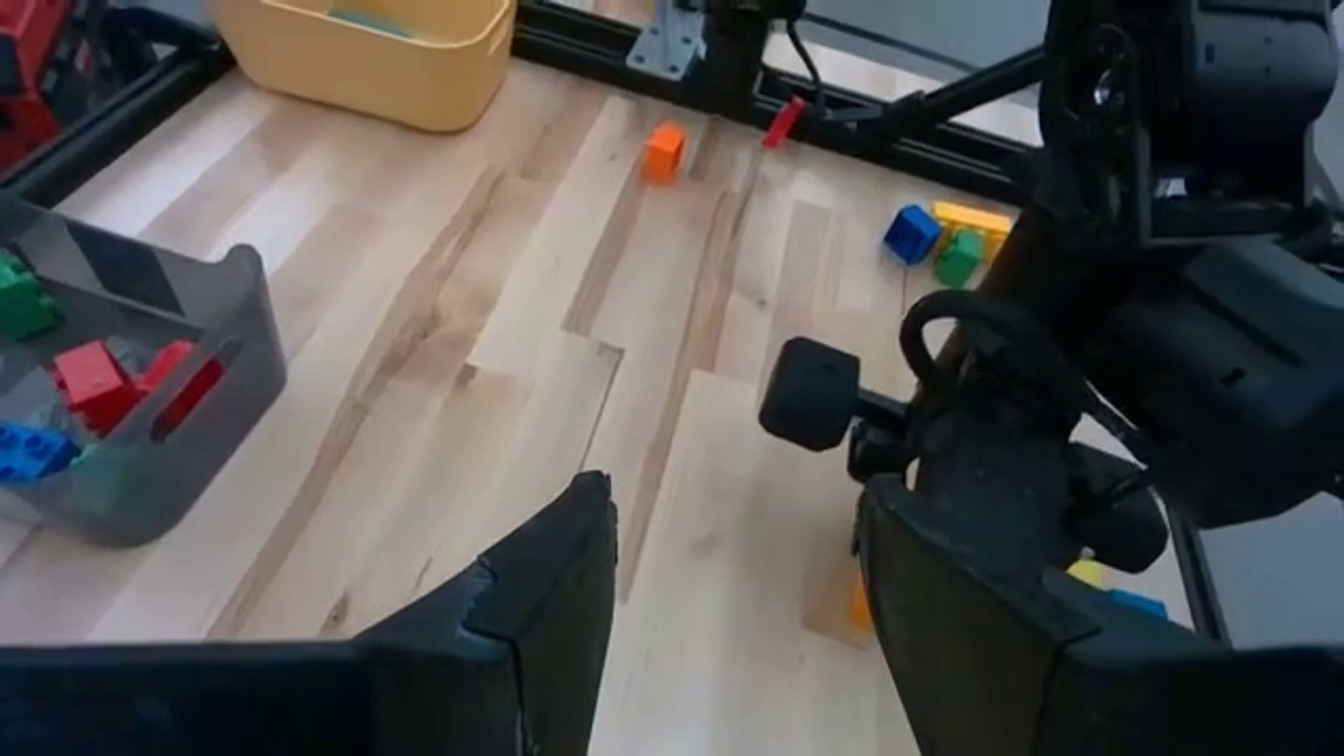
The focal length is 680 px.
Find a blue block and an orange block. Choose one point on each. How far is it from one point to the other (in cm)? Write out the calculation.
Blue block: pixel (912, 234), depth ≈ 51.6 cm
Orange block: pixel (664, 145), depth ≈ 51.4 cm
Difference in the image plane ≈ 19.9 cm
Depth difference = 51.6 − 51.4 = 0.2 cm
Total distance = √(difference in the image plane² + depth difference²) = √(19.9² + 0.2²) = 19.9 cm
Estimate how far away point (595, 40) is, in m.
0.61
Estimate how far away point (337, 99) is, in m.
0.50
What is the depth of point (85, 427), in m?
0.33
